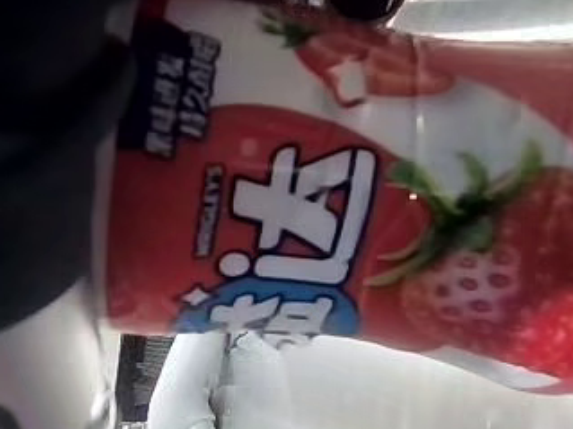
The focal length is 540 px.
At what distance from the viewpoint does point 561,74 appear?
0.101 meters

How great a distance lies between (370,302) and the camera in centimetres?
9.2

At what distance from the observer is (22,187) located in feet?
0.189

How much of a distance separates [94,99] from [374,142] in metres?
0.044

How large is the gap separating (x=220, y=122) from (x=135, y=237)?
0.021m

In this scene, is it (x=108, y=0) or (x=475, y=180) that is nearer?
(x=108, y=0)

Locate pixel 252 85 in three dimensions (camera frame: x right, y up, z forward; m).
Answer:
(-0.005, 0.020, 0.083)

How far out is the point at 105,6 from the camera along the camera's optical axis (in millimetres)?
57

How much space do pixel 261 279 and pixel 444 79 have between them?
0.044m

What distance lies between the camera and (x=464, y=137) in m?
0.094

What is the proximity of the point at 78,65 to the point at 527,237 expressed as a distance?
0.073 metres

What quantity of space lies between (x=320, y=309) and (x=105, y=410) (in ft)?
0.131

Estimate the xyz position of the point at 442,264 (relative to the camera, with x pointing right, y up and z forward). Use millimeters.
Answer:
(23, -8, 92)

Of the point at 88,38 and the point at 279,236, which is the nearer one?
the point at 88,38

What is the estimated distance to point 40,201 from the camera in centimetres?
6.1

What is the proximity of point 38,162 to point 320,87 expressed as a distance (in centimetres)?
4.6

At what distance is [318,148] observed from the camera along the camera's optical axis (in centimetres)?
8.4

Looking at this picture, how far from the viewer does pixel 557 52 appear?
0.105 metres

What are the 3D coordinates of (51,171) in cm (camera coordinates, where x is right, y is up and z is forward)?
(-2.7, 0.5, 5.9)

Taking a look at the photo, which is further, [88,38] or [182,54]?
[182,54]

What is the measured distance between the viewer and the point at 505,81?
9.8 centimetres
